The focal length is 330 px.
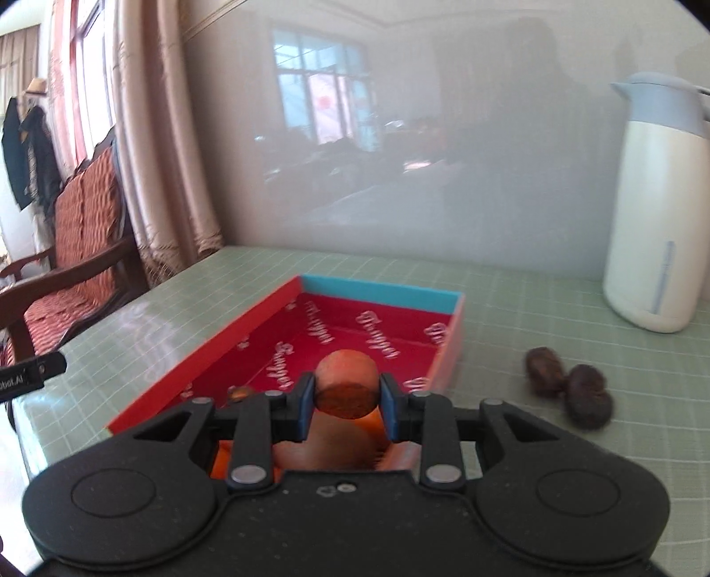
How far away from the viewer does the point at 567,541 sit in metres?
0.03

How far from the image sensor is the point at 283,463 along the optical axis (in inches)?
6.48

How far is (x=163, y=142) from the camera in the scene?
57.9 centimetres

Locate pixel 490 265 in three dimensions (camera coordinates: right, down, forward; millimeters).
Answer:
(208, -53, 450)

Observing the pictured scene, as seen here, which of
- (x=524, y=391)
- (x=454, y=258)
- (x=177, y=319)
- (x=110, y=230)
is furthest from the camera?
(x=110, y=230)

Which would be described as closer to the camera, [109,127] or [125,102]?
[125,102]

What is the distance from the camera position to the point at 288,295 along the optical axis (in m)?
0.32

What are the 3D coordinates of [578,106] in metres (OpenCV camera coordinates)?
(0.284, -0.240, 0.278)

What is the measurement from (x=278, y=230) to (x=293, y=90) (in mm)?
277

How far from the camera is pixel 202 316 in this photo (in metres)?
0.41

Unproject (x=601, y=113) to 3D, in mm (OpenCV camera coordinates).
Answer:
(311, -230, 264)

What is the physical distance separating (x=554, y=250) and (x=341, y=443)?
38.8cm

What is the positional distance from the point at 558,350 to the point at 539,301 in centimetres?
8.9

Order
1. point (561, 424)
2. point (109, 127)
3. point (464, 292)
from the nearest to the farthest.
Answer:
point (561, 424), point (464, 292), point (109, 127)

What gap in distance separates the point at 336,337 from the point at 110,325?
14.49 inches

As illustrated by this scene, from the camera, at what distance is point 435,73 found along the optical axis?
35.7 centimetres

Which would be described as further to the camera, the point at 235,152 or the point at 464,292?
the point at 235,152

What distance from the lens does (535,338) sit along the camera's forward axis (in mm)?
279

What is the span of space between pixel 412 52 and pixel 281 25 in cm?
25.8

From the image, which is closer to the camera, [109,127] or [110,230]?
[110,230]

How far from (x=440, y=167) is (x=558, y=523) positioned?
45.7 cm

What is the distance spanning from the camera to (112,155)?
0.67 metres

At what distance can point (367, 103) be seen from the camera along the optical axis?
1.410 feet
